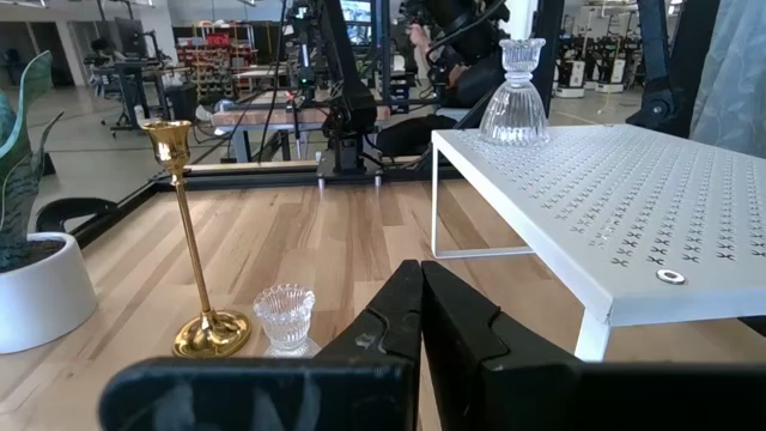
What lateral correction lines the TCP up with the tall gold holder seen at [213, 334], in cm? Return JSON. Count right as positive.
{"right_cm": -16.3}
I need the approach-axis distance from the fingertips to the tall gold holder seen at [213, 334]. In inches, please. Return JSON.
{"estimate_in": 7.4}
